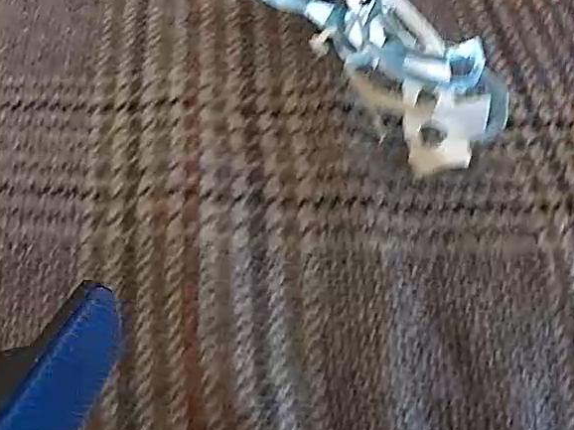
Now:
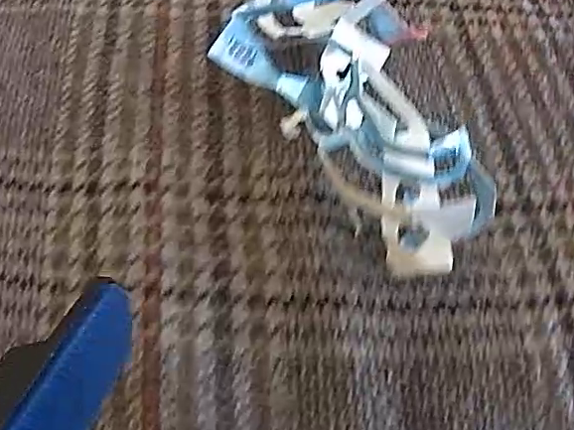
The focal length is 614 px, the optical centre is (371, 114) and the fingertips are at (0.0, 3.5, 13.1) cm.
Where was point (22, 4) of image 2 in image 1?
out of view
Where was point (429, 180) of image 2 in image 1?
[447, 85]
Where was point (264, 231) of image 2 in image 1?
[295, 141]
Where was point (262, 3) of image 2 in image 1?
out of view
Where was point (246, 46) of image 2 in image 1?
out of view
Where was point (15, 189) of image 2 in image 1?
[59, 110]
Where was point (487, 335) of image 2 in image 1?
[503, 234]
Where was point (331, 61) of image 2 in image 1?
out of view
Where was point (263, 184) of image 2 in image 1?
[293, 100]
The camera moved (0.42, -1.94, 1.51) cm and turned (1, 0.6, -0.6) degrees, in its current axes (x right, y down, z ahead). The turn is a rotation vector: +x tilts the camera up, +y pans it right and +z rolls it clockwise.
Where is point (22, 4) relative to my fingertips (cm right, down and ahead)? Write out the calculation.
Same point in image 1: out of view, so can't triangulate
Estimated depth ≈ 17.9 cm
Right of the camera ≈ -11.7 cm
Down from the camera ≈ -3.7 cm
Offset = (right, down, depth) − fingertips = (-11.7, -3.7, 17.9) − (0.0, 3.5, 13.1) = (-11.7, -7.2, 4.8) cm
Would the fingertips close on that exact spot? no
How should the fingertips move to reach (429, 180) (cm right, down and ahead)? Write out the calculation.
Same point in image 1: (447, 85)
Lens distortion: small
Without the rotation = (447, 85) rotated by (-1, -0.6, 0.6) degrees = (441, 97)
Parallax in y = 97 − 180 = -83 px
Pixels from centre = 97 − 114 = -17 px
Depth = (focal length × move down − pixels from centre × move ahead) ÷ parallax = (614 × (-1.94) − (-17) × 1.51) ÷ (-83) = (-1191.16 − (-25.67)) ÷ (-83) = -1165.49 ÷ (-83) = 14.0 cm
Right of the camera = (x − centre x) × depth ÷ focal length = (429 − 371) × 14.0 ÷ 614 = 1.3 cm
Down from the camera = (y − centre y) × depth ÷ focal length = (180 − 114) × 14.0 ÷ 614 = 1.5 cm
Offset = (right, down, depth) − fingertips = (1.3, 1.5, 14.0) − (0.0, 3.5, 13.1) = (1.3, -2.0, 0.9) cm
Would the fingertips close on that exact spot? maybe
